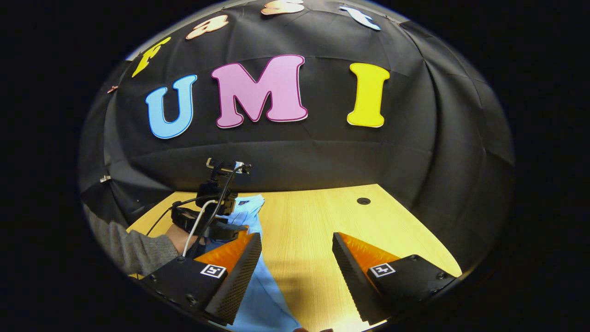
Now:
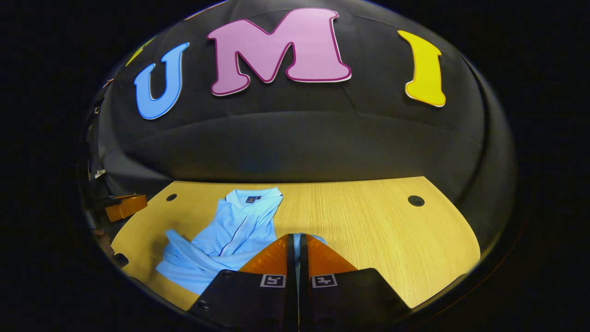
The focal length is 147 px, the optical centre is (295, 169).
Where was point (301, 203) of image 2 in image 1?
[277, 203]
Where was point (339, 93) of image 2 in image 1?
[300, 127]
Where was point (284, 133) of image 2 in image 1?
[265, 155]
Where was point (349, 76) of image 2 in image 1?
[306, 116]
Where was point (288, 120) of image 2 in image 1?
[267, 147]
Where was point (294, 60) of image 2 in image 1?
[271, 105]
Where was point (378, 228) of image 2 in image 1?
[330, 215]
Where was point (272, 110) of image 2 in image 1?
[257, 140]
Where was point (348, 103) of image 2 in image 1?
[306, 135]
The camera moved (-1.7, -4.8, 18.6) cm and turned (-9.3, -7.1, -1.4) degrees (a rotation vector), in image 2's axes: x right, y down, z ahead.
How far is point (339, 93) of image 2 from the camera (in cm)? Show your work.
Same point in image 1: (300, 127)
Lens distortion: too large to triangulate
Estimated depth ≈ 28.1 cm
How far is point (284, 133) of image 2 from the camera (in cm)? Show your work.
Same point in image 1: (265, 155)
Lens distortion: too large to triangulate
Estimated depth ≈ 35.8 cm
